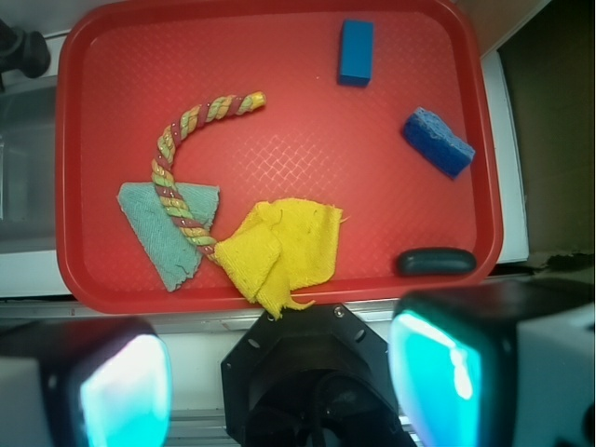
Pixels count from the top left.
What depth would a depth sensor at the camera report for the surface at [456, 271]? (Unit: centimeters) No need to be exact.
About 25 centimeters

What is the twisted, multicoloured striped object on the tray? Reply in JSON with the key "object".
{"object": "rope"}

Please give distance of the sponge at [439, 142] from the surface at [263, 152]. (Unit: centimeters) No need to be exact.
About 15 centimeters

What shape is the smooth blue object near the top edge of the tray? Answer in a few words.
A rectangular block

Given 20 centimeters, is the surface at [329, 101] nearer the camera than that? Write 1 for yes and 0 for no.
0

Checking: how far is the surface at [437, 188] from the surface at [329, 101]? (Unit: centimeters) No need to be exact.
About 13 centimeters

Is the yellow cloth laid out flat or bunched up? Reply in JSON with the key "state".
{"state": "bunched up"}

